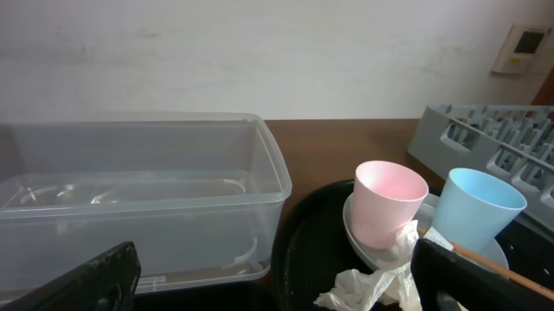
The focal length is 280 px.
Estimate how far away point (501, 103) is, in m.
0.85
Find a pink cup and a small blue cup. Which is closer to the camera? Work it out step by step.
Pink cup: at (391, 189), depth ≈ 34.1 cm
Small blue cup: at (481, 203), depth ≈ 29.3 cm
Compare the depths: 29.3 < 34.1
Closer: small blue cup
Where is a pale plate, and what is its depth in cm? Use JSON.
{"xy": [372, 256], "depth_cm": 31.7}
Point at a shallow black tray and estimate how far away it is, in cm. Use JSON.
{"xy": [314, 254], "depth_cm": 32.0}
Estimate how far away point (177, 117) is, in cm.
37.9
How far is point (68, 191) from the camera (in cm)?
36.4
